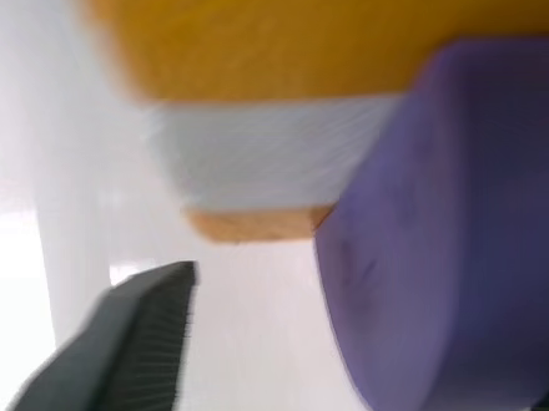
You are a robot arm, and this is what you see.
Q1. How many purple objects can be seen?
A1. There is one purple object.

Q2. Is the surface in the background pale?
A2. Yes, it is pale.

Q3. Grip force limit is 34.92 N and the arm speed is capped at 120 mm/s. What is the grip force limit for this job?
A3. 34.92 N

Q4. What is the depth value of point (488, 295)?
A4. Approx. 60 millimeters

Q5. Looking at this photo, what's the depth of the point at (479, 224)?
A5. Approx. 57 millimeters

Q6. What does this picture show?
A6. A blurry close-up of a purple block-like object beside orange and grey pieces on a whitish surface, with a dark gripper tip at the lower left.

